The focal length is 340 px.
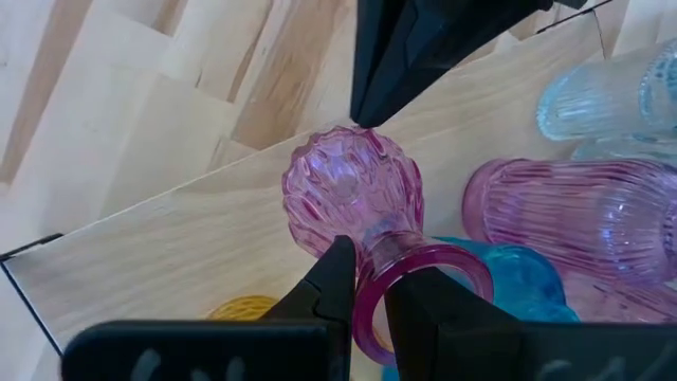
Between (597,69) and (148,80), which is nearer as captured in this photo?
(148,80)

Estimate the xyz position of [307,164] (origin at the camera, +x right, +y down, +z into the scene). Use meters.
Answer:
(-0.013, -0.011, 0.131)

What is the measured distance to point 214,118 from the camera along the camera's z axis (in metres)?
0.218

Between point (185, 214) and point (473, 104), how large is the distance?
19.2cm

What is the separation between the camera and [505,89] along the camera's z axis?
0.785ft

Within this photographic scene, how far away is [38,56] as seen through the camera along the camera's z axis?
0.186 meters

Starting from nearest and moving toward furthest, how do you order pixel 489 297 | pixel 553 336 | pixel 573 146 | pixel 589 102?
pixel 553 336 < pixel 489 297 < pixel 589 102 < pixel 573 146

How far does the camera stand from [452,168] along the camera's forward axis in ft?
0.745

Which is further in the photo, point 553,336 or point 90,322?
point 90,322

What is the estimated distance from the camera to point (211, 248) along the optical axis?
17.9 cm

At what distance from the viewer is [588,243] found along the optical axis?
0.160 m

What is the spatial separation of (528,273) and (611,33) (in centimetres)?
32.8

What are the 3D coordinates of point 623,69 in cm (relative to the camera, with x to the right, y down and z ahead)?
(17.5, -7.7, 20.9)

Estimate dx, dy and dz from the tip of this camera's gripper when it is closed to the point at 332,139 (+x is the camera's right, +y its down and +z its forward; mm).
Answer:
(-13, -40, 25)

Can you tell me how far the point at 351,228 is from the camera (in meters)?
0.113

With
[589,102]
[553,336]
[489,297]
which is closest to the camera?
[553,336]

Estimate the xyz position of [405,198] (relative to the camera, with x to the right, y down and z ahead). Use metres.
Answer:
(0.023, 0.002, 0.120)

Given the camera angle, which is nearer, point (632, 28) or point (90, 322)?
point (90, 322)

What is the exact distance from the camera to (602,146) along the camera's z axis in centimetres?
24.0

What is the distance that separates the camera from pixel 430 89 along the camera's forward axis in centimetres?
21.9

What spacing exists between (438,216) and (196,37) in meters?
0.191

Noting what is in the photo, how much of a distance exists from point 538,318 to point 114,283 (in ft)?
0.625

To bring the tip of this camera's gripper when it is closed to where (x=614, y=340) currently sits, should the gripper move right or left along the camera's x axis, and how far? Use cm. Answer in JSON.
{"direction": "right", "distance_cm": 1.8}

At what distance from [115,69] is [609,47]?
0.429 meters

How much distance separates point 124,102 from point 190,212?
0.281ft

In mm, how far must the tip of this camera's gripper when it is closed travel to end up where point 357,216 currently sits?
13

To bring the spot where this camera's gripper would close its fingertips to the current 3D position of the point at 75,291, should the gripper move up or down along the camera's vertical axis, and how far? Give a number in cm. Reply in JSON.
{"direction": "down", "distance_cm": 2.7}
